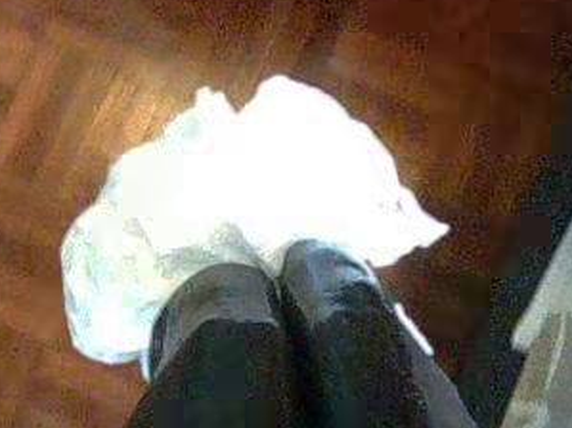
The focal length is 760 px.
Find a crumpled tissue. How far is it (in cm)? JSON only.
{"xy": [224, 197], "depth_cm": 10.5}
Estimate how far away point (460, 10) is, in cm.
67.6
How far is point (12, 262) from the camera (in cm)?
67.7
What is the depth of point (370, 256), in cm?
11.3
